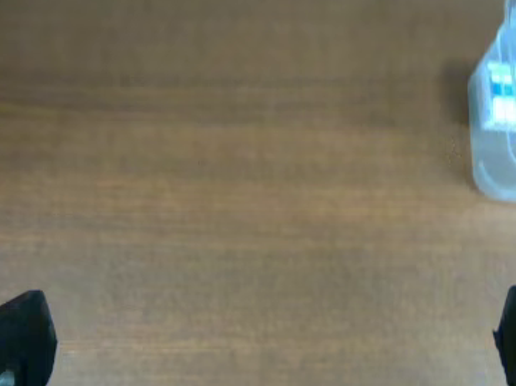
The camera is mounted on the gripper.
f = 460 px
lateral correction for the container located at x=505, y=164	Right
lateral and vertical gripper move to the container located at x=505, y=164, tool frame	Right by 15 cm / down by 7 cm
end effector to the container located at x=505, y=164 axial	21 cm
